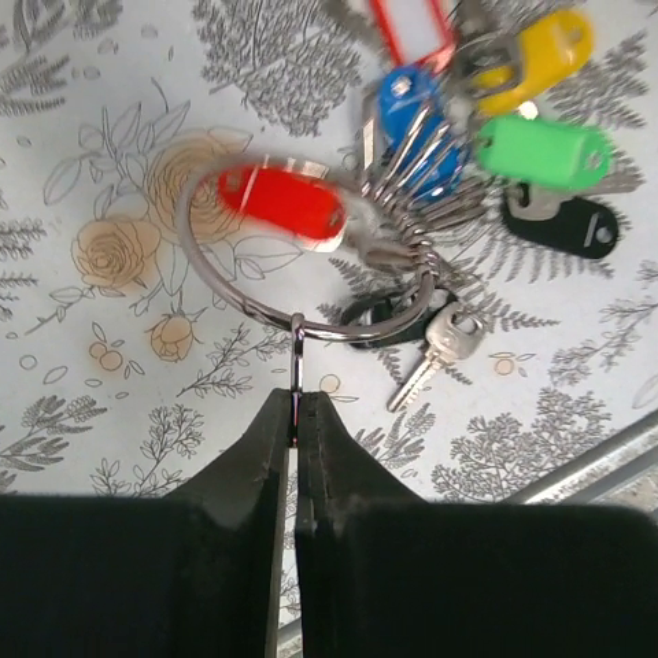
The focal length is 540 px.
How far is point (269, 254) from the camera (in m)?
0.204
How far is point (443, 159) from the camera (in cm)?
19.1
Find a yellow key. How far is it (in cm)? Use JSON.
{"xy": [557, 44], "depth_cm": 18.2}
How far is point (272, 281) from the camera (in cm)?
20.7
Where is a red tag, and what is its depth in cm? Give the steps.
Position in the image: (298, 204)
Edges: (219, 178), (344, 219)
Apparent size = sqrt((344 - 219)^2 + (219 - 178)^2) = 132 px
Real size ≈ 4.8 cm
Distance = focal length * real size / apparent size = 540 * 4.8 / 132 = 19.6 cm
